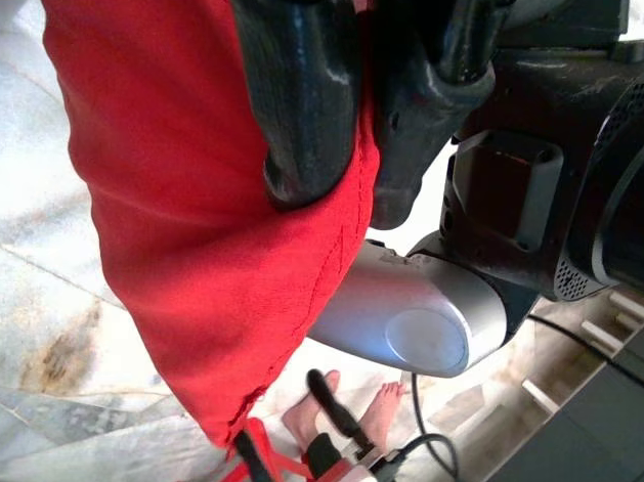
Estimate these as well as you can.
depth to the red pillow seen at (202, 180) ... 0.101 m
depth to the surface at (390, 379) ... 1.427 m
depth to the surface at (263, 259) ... 0.080 m
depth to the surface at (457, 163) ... 0.230 m
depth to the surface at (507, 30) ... 0.201 m
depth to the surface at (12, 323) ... 0.801 m
